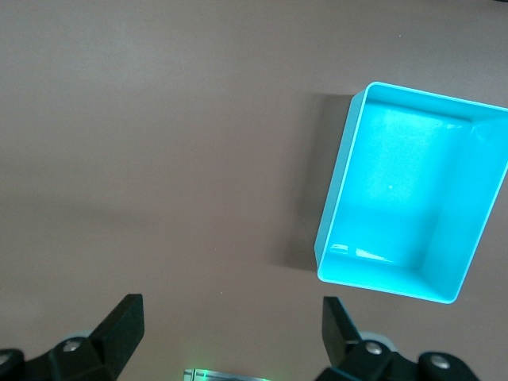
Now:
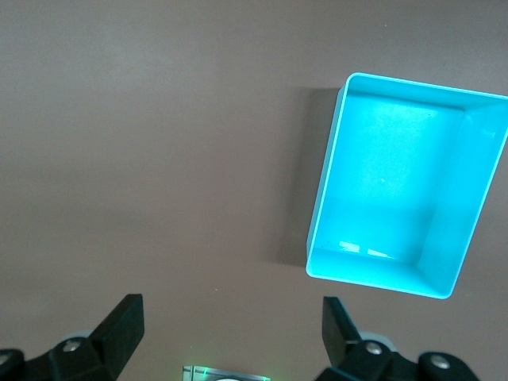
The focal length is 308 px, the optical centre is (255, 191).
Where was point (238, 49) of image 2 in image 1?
[254, 52]
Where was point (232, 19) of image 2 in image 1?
[250, 21]
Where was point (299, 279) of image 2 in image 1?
[305, 282]
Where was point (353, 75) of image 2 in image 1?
[372, 84]
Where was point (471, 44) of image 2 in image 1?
[480, 58]
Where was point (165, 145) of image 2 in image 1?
[175, 146]
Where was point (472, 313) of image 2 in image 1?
[470, 317]
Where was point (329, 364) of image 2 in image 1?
on the gripper
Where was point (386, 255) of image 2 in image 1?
[392, 260]
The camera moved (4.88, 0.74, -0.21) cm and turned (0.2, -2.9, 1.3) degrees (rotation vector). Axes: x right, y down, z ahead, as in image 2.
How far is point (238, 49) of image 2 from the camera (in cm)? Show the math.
Same point in image 1: (254, 52)
Lens distortion: small
Corrected for the turn = (254, 52) rotated by (-0.2, 2.9, -1.3) degrees = (266, 53)
Shift in x = 266 - 238 = 28 px
Pixels from centre = 266 - 255 = 11 px
Depth = (focal length × move right - pixels from centre × move ahead) / shift = (308 × 4.88 - 11 × (-0.21)) / 28 = (1503.04 - (-2.31)) / 28 = 1505.35 / 28 = 53.8 cm
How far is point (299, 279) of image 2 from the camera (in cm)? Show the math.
Same point in image 1: (305, 282)
Lens distortion: small
Corrected for the turn = (305, 282) rotated by (-0.2, 2.9, -1.3) degrees = (323, 283)
Shift in x = 323 - 299 = 24 px
Pixels from centre = 323 - 255 = 68 px
Depth = (focal length × move right - pixels from centre × move ahead) / shift = (308 × 4.88 - 68 × (-0.21)) / 24 = (1503.04 - (-14.28)) / 24 = 1517.32 / 24 = 63.2 cm
